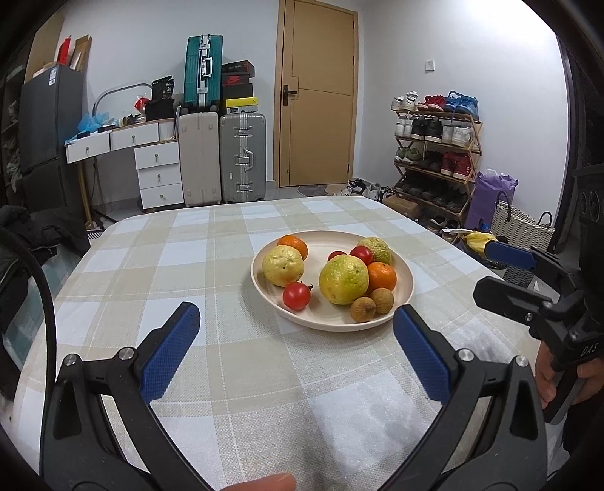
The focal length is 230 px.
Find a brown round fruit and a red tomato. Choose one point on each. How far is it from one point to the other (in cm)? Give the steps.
Brown round fruit: pixel (363, 307), depth ~ 20.9 cm
Red tomato: pixel (296, 294), depth ~ 22.3 cm
Difference across the image ~ 6.5 cm
Depth difference = 22.3 - 20.9 = 1.4 cm
Straight-line distance = sqrt(difference across the image**2 + depth difference**2) = sqrt(6.5**2 + 1.4**2) = 6.6 cm
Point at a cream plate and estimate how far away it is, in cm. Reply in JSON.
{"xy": [342, 241], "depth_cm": 35.6}
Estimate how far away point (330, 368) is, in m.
0.174
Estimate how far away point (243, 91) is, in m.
1.520
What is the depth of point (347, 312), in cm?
23.3
